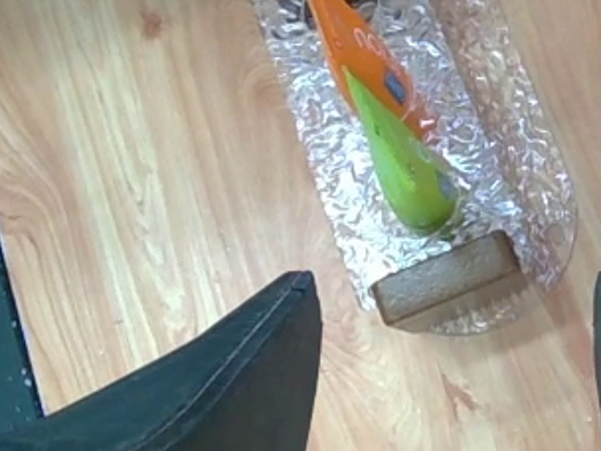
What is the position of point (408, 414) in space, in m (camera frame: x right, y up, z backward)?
(0.053, -0.091, -0.412)

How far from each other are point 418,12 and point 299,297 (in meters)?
0.265

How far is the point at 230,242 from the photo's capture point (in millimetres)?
454

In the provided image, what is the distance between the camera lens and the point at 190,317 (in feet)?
1.485

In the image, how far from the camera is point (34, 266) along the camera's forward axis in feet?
1.586

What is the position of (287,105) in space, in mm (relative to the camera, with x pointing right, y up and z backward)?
(-5, 64, -458)

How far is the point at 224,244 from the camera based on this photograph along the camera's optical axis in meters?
0.454

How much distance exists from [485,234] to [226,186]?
0.537 ft

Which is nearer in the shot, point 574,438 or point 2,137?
point 574,438

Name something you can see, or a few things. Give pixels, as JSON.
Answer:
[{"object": "tray", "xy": [507, 151]}]

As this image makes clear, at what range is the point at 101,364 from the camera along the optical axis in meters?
0.463

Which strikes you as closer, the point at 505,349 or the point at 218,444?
the point at 218,444

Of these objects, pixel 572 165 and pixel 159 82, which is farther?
pixel 159 82

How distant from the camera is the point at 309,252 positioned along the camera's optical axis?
44.1 centimetres

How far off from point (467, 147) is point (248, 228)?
139mm

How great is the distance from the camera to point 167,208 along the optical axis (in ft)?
1.533

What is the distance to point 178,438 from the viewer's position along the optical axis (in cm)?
8.5

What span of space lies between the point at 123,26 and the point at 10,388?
20.2cm
